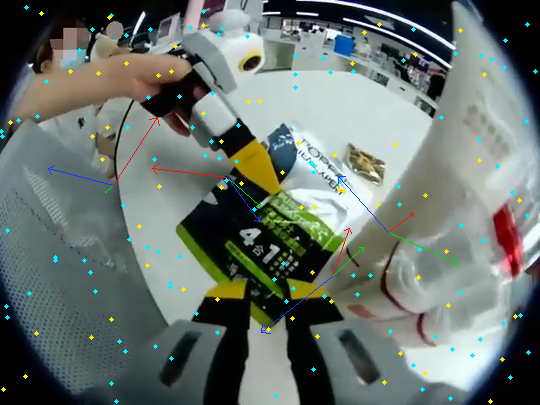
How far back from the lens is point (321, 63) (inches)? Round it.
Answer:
75 inches
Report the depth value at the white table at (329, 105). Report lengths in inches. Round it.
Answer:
13 inches
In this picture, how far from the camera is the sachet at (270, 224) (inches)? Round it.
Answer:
6 inches
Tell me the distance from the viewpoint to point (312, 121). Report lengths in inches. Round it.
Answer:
11 inches
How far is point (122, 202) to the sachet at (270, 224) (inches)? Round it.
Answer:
7 inches
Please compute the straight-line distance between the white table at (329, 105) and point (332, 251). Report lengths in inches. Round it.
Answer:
13 inches
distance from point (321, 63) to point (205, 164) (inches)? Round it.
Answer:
107 inches
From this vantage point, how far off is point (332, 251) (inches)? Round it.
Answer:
5 inches
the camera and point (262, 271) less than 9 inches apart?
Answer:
yes
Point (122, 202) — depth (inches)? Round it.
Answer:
6 inches
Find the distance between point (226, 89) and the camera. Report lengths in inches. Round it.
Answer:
6 inches
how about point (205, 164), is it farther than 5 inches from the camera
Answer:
yes
